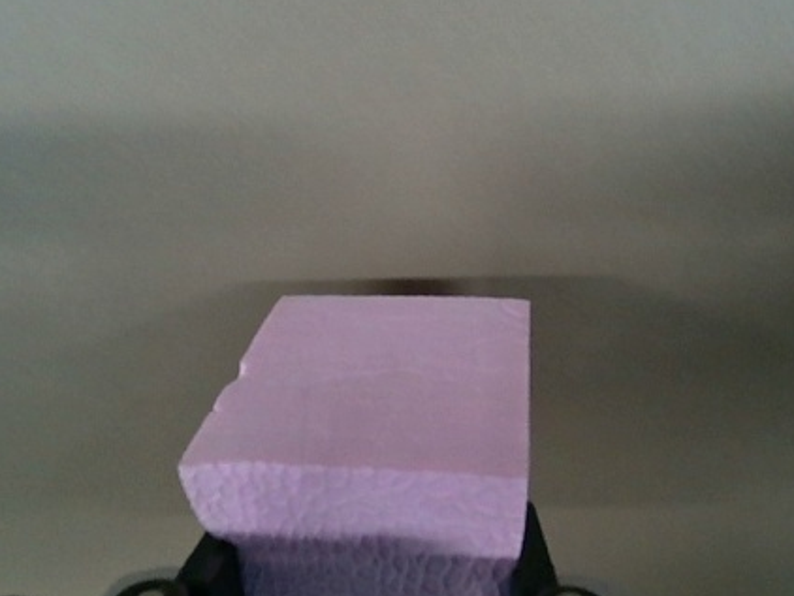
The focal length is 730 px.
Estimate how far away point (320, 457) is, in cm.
12.2
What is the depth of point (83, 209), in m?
0.199
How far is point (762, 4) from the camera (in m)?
0.180
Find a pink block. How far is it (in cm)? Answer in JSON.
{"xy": [358, 463], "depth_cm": 12.1}
